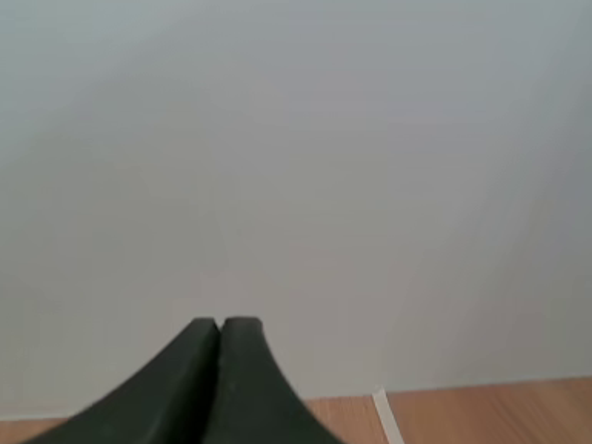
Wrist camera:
Looking at pixel 99,367 and pixel 317,440, the camera sits closer to pixel 317,440.
From the viewpoint, pixel 76,265 is farther than pixel 174,31 by approximately 6.4 cm.
Pixel 448,258 sits 49.1 cm from the camera.
Relative to the camera, pixel 109,86 sits at a depth of 39.6 cm.
The distance between the lens and pixel 405,361 is 52.8 cm.
A straight line from pixel 99,367 to pixel 448,258 would be 29.8 cm long.
